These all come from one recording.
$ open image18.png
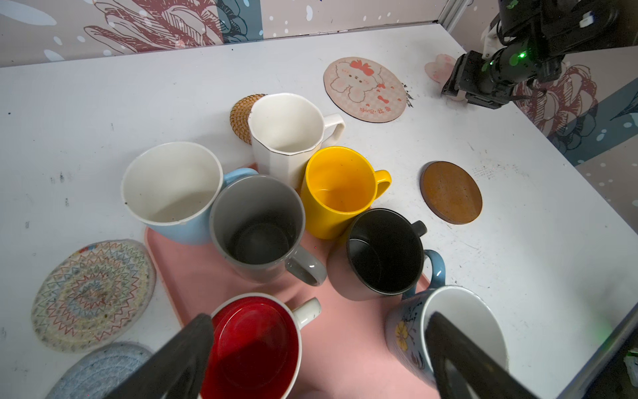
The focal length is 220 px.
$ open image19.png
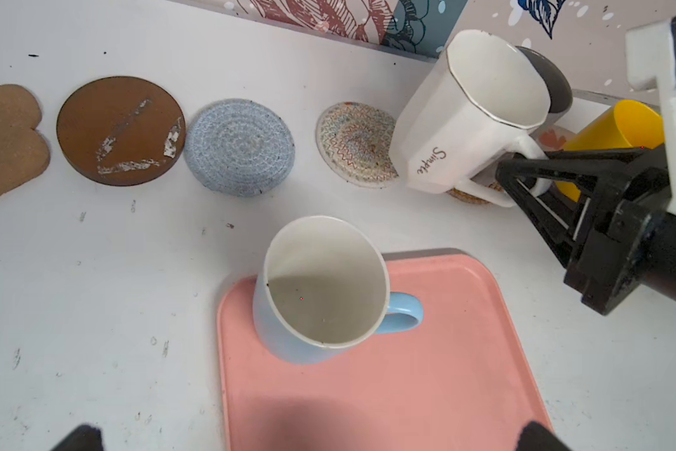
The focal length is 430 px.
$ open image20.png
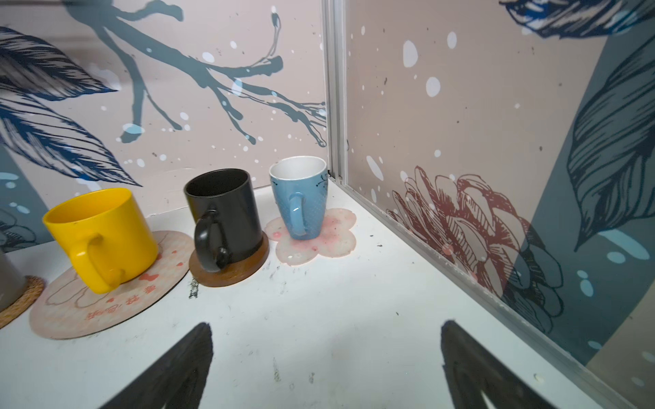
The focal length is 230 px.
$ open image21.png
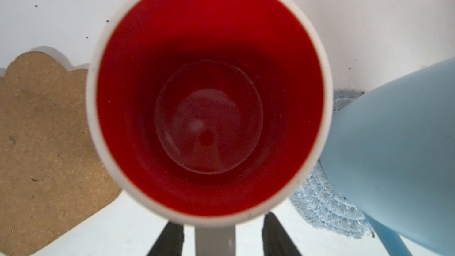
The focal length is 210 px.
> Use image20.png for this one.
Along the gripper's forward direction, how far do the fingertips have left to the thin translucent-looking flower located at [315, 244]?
Looks like 221 mm.
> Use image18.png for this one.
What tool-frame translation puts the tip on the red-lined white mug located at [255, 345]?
Estimate: 66 mm left, 158 mm down and 89 mm forward.
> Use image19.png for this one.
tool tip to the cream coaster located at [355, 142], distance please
approx 385 mm
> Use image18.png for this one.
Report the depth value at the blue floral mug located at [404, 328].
The camera is 216 mm from the blue floral mug located at [404, 328].
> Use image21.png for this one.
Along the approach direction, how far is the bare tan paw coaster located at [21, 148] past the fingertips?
54 mm.
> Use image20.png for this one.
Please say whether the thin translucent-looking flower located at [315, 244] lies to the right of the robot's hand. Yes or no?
No.
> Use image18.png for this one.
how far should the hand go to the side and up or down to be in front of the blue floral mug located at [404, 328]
Move 85 mm right and 117 mm down to align with the blue floral mug located at [404, 328].
